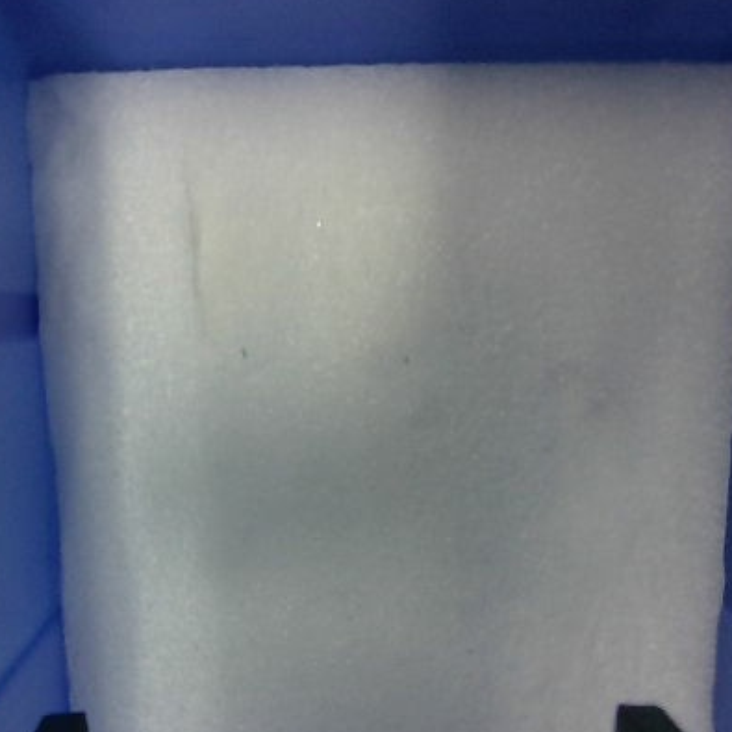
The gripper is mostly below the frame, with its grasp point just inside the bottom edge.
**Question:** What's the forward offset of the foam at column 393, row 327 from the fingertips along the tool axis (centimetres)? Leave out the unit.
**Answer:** 6.3

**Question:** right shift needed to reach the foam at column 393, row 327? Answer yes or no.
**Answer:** Yes.

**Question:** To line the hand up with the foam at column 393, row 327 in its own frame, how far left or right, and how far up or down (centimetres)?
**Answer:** right by 1.6, up by 7.5

